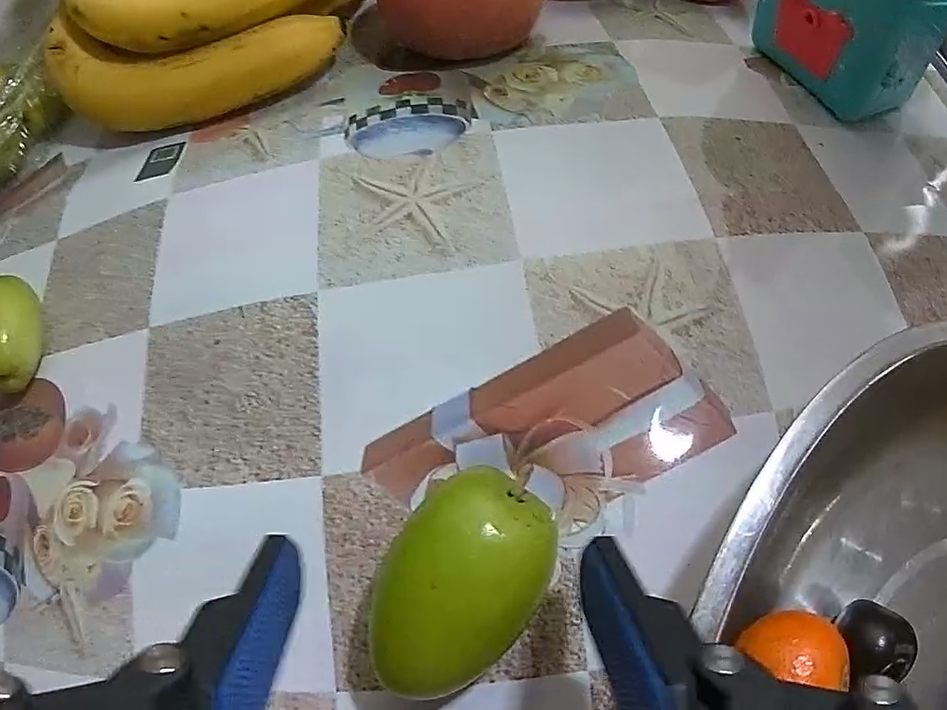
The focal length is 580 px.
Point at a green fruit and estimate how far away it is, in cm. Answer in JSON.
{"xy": [462, 591], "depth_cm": 11.5}
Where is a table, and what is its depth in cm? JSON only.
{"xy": [420, 281], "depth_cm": 18.2}
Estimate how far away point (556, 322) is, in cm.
17.0
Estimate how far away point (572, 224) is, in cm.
18.1
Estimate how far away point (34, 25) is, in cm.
26.1
